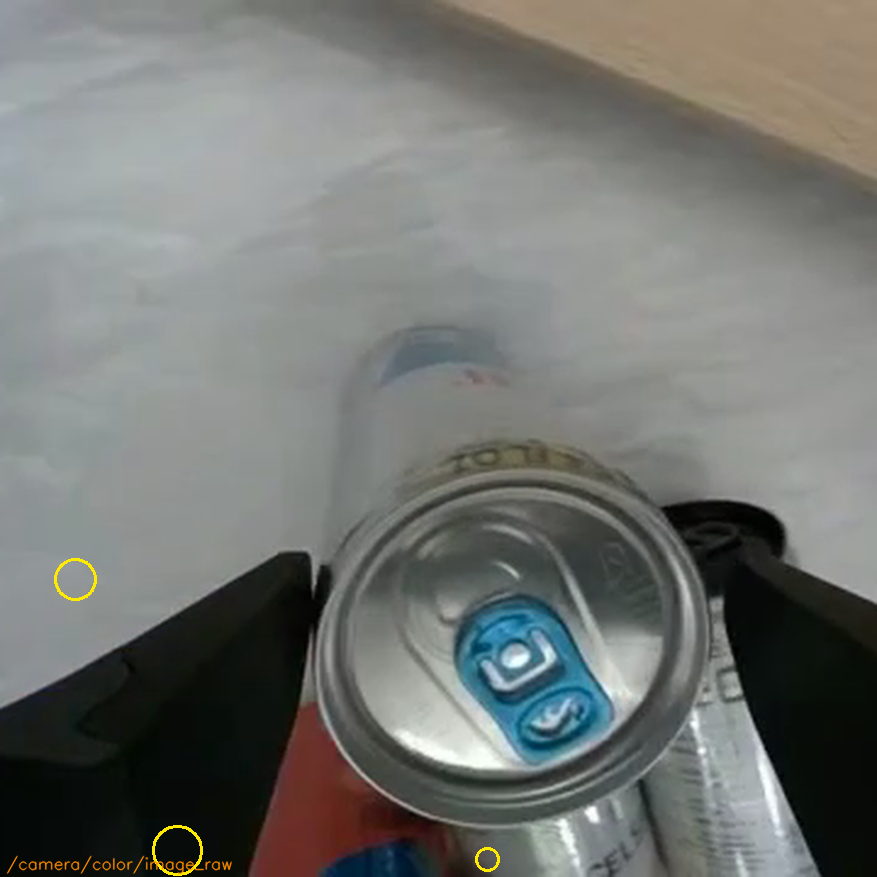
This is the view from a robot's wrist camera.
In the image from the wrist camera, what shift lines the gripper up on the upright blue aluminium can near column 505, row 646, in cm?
left 0.1 centimetres, then down 0.7 centimetres

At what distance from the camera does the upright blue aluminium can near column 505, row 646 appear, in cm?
10.7 centimetres

